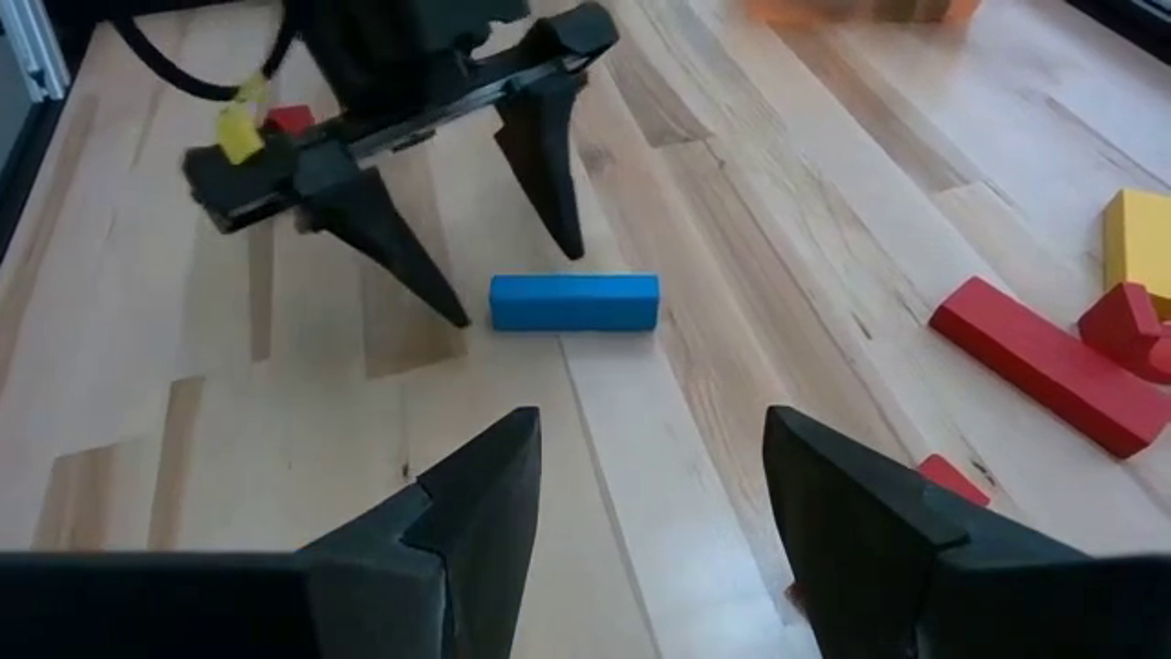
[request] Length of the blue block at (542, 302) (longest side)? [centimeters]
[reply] Approximately 7.5 cm
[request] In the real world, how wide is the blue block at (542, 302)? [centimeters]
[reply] Approximately 2.5 cm
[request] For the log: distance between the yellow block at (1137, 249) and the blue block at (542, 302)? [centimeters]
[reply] Approximately 28.4 cm
